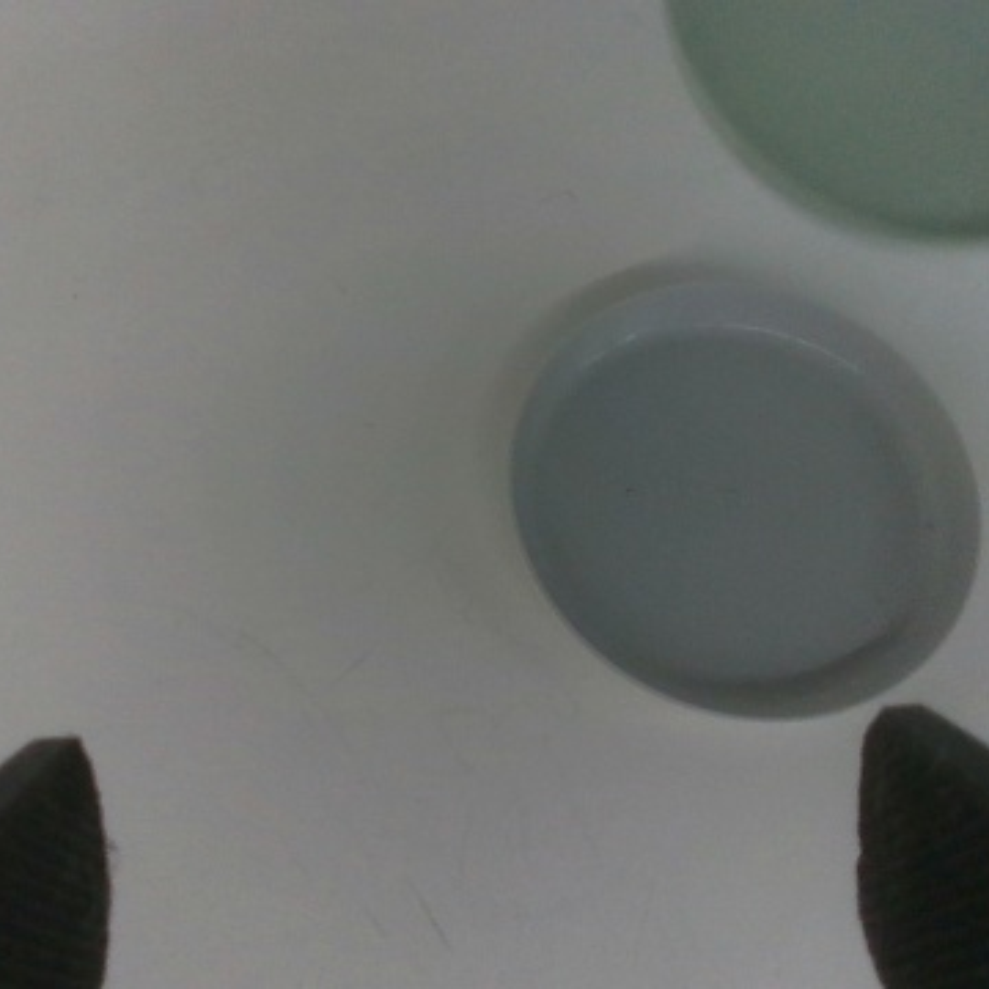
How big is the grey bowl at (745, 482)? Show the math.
Physical span ~ 19.2 cm
Edges: (521, 427), (972, 578)
Span in pixels = sqrt((972 - 521)**2 + (578 - 427)**2) = 476 px
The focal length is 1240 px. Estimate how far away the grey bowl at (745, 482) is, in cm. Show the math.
Distance = focal length * physical span / span in pixels = 1240 * 19.2 / 476 = 50.0 cm
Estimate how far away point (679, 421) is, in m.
0.525
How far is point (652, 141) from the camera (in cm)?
59.1
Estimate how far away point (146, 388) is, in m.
0.511
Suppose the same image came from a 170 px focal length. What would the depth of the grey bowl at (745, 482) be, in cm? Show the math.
Distance = focal length * physical span / span in pixels = 170 * 19.2 / 476 = 6.9 cm
